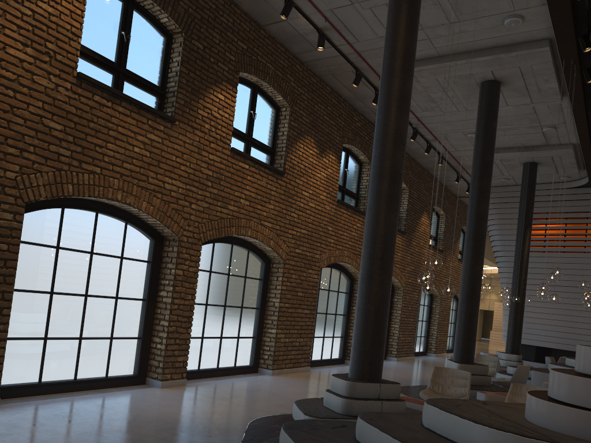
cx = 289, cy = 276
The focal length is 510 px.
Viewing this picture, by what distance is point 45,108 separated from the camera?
5.69m

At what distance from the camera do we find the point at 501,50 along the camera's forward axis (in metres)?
8.56

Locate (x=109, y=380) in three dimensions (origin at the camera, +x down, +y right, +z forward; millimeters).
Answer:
(1450, -2501, 7060)

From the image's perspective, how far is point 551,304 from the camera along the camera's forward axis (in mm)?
16207

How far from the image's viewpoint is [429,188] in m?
16.8

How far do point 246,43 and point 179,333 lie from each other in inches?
193

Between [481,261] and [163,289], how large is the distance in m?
5.72

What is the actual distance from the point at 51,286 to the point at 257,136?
4742 mm

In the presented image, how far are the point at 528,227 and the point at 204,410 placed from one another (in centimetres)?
1111

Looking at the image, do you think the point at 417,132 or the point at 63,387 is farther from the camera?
the point at 417,132

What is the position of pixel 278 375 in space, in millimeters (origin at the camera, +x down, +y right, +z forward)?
(1937, -218, 9983)

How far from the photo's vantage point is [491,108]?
9.48 meters

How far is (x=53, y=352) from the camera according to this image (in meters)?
6.39

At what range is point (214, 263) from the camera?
28.9ft

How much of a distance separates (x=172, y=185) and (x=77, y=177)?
1549 mm

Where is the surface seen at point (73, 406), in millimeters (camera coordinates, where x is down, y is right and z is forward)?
(1499, -2488, 5845)

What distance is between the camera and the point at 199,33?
758cm

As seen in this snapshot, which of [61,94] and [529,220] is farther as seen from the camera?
[529,220]

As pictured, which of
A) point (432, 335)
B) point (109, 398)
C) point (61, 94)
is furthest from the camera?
point (432, 335)

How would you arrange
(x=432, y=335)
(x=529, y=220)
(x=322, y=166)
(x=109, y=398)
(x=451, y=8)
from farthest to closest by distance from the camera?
(x=432, y=335) > (x=529, y=220) > (x=322, y=166) > (x=451, y=8) > (x=109, y=398)

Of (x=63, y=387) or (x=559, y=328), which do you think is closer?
(x=63, y=387)

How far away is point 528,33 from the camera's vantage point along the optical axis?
26.6ft

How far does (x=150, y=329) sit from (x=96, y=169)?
2.51m
